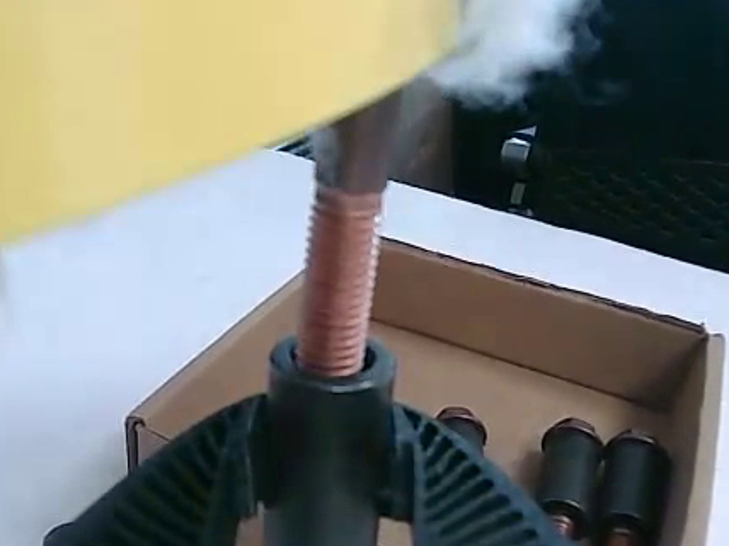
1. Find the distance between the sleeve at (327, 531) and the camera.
12.1 cm.
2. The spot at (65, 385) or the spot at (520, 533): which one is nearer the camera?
The spot at (520, 533).
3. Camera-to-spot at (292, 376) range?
11.2 cm.
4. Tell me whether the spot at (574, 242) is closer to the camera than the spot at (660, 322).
No.
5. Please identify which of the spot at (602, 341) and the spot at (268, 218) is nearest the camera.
The spot at (602, 341).
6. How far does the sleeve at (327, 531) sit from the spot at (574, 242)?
32.8 cm.
